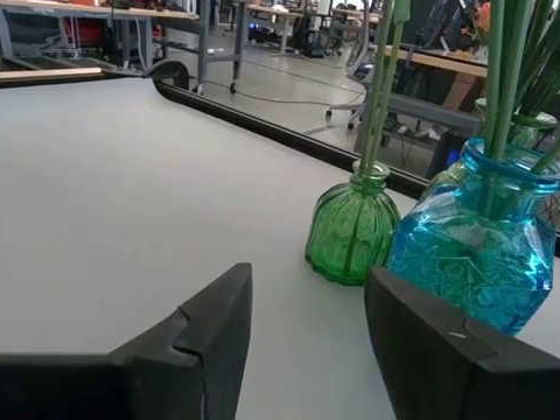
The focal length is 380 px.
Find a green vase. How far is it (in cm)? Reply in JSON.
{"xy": [356, 215], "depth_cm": 25.7}
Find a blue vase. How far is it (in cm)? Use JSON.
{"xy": [473, 250], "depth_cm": 16.4}
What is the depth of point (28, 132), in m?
0.403
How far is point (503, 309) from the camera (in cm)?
16.4
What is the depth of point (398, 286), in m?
0.089
